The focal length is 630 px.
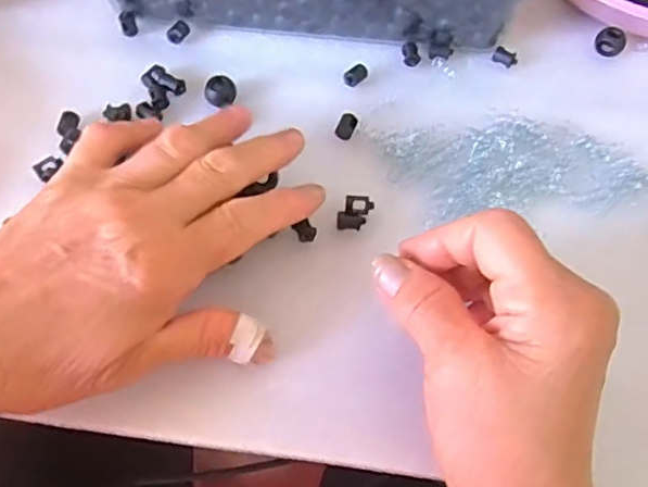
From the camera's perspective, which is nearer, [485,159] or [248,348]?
[248,348]

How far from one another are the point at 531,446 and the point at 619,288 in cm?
13.2

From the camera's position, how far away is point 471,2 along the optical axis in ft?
1.171

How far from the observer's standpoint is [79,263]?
9.42 inches

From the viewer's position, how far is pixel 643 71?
1.257 feet

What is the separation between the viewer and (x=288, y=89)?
1.232 feet

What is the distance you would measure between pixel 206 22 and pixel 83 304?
0.770 feet

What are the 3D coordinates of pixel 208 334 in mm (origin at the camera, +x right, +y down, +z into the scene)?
(-48, 38, 265)

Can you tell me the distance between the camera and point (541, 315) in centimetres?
20.6

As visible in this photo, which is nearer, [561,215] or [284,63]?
[561,215]

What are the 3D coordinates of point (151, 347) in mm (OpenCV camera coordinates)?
(-67, 40, 248)

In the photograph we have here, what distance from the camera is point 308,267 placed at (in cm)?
31.1

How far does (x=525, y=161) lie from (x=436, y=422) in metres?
0.174

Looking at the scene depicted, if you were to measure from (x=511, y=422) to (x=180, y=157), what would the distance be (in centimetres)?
16.9

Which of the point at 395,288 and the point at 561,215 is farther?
the point at 561,215

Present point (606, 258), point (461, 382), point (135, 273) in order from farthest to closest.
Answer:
point (606, 258), point (135, 273), point (461, 382)

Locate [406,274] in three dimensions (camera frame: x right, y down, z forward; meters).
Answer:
(0.033, 0.013, 0.256)

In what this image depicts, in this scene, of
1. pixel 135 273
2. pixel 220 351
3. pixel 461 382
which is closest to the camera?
pixel 461 382

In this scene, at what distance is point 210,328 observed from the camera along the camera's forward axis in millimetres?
266

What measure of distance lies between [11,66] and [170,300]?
0.236 m

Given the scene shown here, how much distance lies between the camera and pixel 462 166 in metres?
0.339

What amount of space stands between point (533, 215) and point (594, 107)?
93 mm

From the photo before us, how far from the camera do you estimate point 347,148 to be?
349mm
